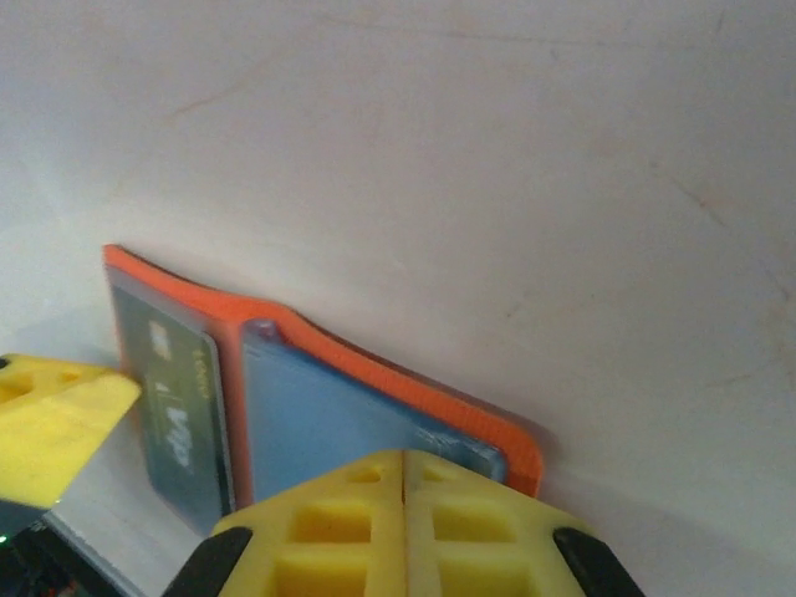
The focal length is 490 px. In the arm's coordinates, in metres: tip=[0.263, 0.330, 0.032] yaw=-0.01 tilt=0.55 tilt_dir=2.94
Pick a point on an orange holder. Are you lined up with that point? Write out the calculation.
Orange holder: pixel (373, 367)
Going straight down, the gripper lands at: (443, 427)
Error right in the image ≈ -0.015 m
Error up in the image ≈ 0.014 m
Image right, in the arm's axes = (cos(yaw), sin(yaw)) = (cos(-0.01), sin(-0.01)) = (1.000, -0.010)
Image up, in the arm's axes = (-sin(yaw), cos(yaw)) = (0.010, 1.000)
Move = error right · image right + error up · image up = -0.015 · (1.000, -0.010) + 0.014 · (0.010, 1.000) = (-0.015, 0.014) m
New position = tip + move = (0.263, 0.330) + (-0.015, 0.014) = (0.248, 0.344) m
Distance to move = √((-0.015)² + 0.014²) = 0.021 m
Lined up (within 0.02 m)? 0.021 ≥ 0.02, so no
